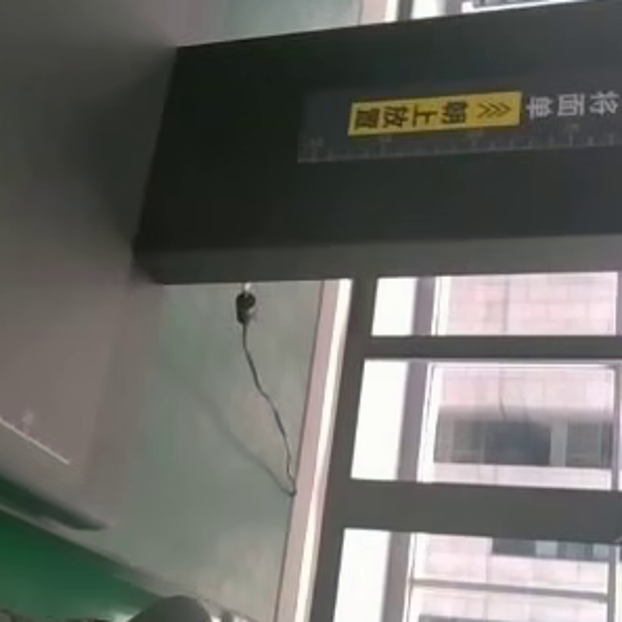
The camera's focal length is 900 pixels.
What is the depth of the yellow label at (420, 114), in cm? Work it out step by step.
Real size ≈ 9.1 cm
Edges: (349, 119), (521, 108)
Size in pixels = √((521 − 349)² + (119 − 108)²) = 172 px
Depth = focal length × real size / size in pixels = 900 × 9.1 / 172 = 47.6 cm
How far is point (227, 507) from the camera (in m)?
0.712
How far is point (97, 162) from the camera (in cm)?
46.4
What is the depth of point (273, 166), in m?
0.494
